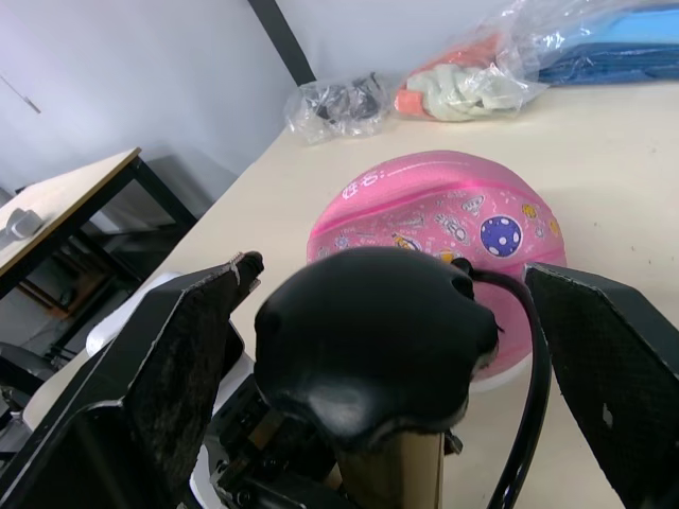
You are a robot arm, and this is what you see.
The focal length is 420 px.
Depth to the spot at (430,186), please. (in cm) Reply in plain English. The spot at (430,186) appears at a camera distance of 25.7 centimetres.
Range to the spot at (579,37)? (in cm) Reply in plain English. The range from the camera to the spot at (579,37) is 48.6 centimetres.
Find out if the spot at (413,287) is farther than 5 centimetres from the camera Yep
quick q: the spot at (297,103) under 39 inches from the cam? Yep
